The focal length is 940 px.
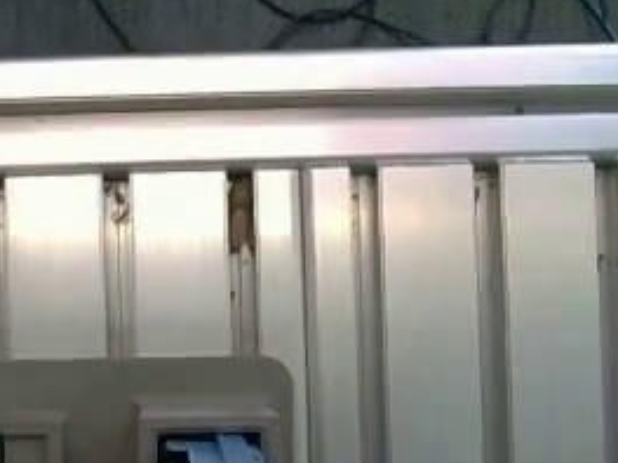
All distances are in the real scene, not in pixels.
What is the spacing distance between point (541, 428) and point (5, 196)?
0.19 metres

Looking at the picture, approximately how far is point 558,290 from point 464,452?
61mm

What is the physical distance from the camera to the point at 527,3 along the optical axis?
122.8 cm

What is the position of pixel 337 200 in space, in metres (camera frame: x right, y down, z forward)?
(0.008, -0.010, 0.307)

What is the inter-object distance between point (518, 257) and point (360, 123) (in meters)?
0.07

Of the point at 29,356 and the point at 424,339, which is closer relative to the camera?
the point at 29,356

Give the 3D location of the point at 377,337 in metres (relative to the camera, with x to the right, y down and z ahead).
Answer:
(0.021, 0.035, 0.307)

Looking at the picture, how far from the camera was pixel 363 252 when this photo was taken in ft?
1.01

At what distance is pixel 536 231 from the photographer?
31.6cm

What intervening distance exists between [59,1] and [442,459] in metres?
0.97

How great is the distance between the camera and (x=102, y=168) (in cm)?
29.6

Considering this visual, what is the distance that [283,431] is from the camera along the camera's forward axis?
28.8 centimetres

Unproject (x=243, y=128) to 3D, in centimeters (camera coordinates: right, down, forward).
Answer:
(-2.2, -3.3, 30.5)

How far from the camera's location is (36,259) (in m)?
0.29

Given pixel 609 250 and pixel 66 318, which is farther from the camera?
pixel 609 250

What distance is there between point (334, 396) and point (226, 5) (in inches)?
36.73

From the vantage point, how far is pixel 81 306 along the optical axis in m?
0.29

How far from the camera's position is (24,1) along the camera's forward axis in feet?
3.70

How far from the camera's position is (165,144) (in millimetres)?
300
